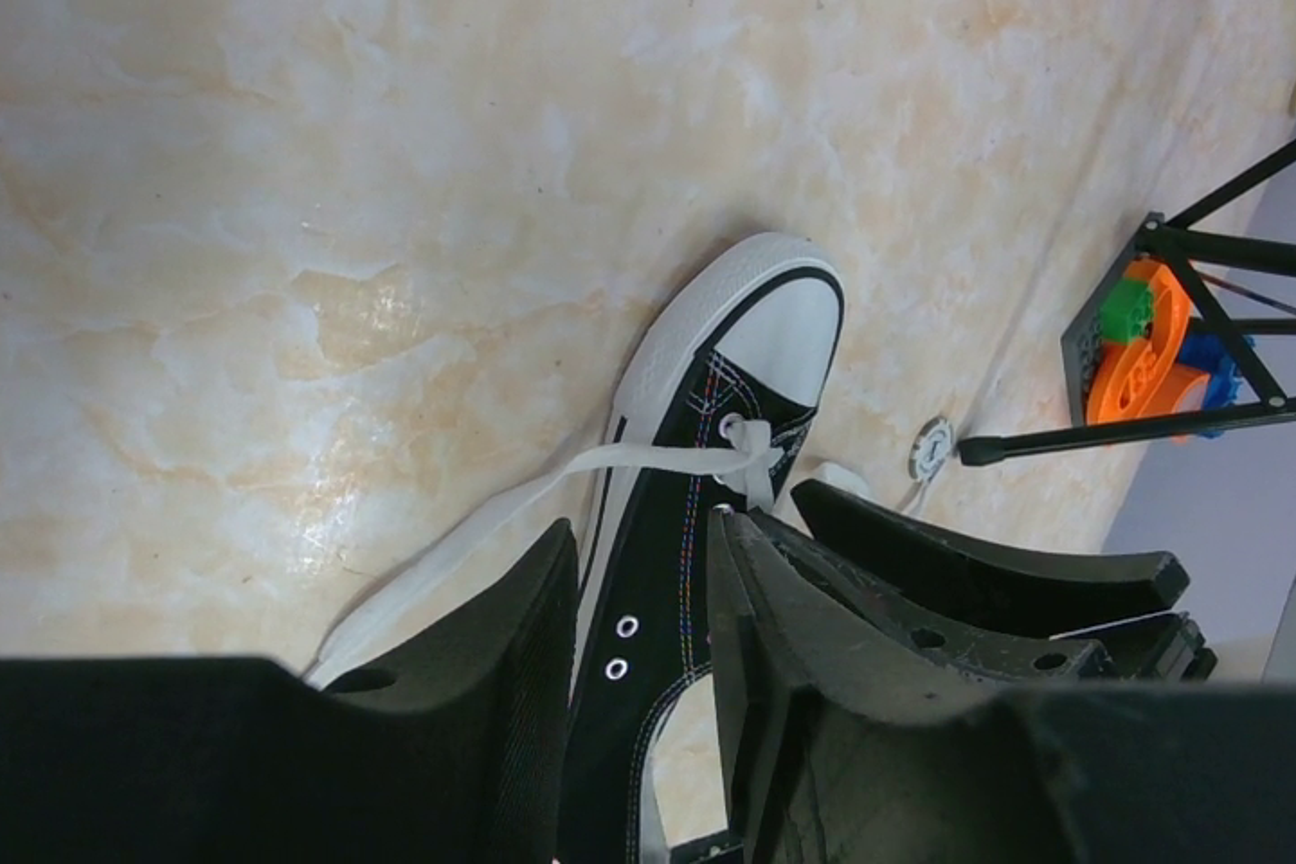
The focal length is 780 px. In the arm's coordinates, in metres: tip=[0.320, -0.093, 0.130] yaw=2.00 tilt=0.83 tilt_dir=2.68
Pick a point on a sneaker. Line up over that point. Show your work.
Sneaker: at (726, 373)
Spot straight below the gripper: (399, 386)
Gap right in the image: about 0.100 m
Gap up in the image: about -0.008 m
Image right, in the arm's axes = (cos(yaw), sin(yaw)) = (cos(2.00), sin(2.00)) = (-0.416, 0.909)
Image up, in the arm's axes = (-sin(yaw), cos(yaw)) = (-0.909, -0.416)
Move = gap right * image right + gap up * image up = 0.100 * (-0.416, 0.909) + (-0.008) * (-0.909, -0.416) = (-0.034, 0.094) m
Goal = tip + move = (0.320, -0.093) + (-0.034, 0.094) = (0.286, 0.001) m
Length of the move = sqrt((-0.034)^2 + 0.094^2) = 0.100 m
Lined up before the move (within 0.02 m)? 0.100 >= 0.02, so no
